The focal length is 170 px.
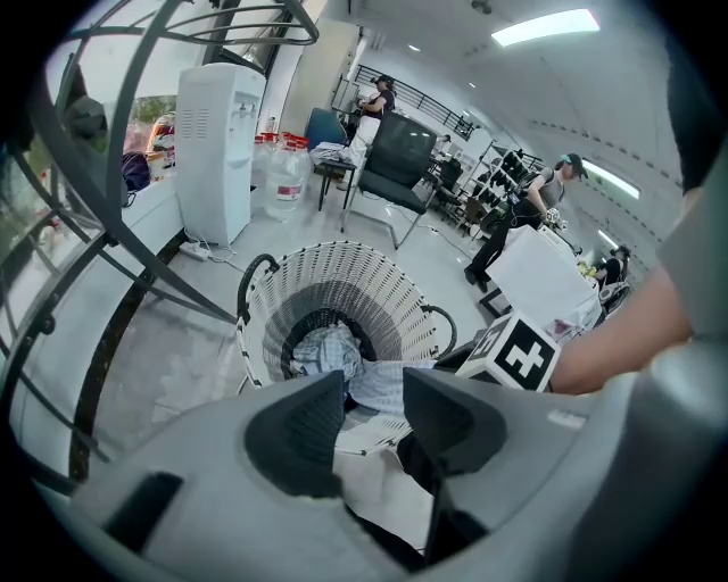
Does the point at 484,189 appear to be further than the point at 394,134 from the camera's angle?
Yes

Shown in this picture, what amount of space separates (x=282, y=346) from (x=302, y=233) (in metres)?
0.86

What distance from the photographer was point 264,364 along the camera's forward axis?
0.30 meters

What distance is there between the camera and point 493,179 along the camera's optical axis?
2494 millimetres

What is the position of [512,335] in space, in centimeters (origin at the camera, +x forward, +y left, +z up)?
(12.3, -12.6, -4.4)

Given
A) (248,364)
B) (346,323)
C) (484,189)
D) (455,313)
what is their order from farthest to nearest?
(484,189) → (455,313) → (346,323) → (248,364)

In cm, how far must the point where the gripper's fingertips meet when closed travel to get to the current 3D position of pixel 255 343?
28.2

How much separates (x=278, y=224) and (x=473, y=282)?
1.83 meters

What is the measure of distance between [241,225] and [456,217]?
12.334 ft

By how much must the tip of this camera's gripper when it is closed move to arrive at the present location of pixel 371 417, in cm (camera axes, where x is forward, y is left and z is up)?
(23.4, 0.4, -25.3)

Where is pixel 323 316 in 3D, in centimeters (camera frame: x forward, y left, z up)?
(62.5, 17.2, -11.2)

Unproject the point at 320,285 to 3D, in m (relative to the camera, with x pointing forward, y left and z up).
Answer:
(0.508, 0.149, 0.002)

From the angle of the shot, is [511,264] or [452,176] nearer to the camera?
[511,264]

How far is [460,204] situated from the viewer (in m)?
2.96

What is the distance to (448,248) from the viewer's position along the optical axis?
203.4 cm

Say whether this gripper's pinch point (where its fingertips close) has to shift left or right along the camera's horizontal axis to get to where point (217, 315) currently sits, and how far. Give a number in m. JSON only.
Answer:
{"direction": "left", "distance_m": 0.389}

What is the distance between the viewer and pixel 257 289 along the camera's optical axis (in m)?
0.27

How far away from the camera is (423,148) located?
1.13 m

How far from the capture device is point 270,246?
908 mm

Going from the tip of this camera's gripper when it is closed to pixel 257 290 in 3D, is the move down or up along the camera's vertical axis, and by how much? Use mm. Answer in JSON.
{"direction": "up", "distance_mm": 47}

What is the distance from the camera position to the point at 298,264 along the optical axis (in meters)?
0.37

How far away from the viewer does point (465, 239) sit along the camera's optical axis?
9.251 ft

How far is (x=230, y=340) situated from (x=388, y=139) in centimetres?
159.1

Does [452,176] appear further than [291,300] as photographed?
Yes

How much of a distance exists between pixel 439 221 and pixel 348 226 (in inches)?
85.31

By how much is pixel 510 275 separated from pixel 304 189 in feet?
5.39

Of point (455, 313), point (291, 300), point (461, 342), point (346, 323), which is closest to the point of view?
point (291, 300)
